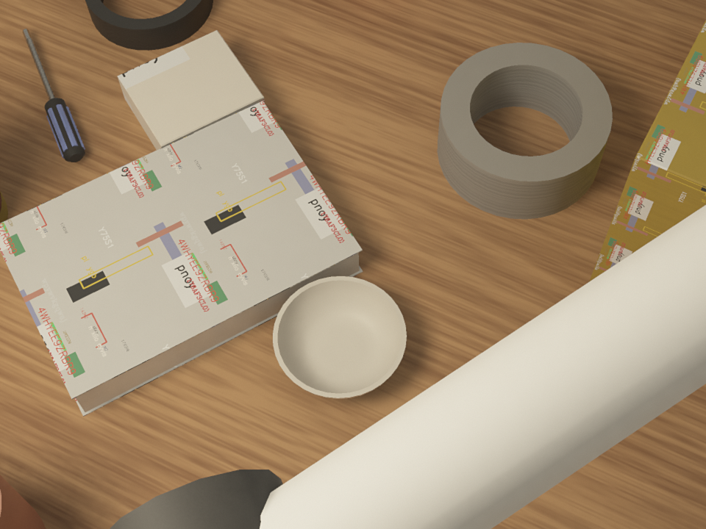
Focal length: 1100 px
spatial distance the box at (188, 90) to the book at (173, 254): 134 mm
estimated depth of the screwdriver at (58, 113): 785 mm
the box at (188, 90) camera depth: 776 mm
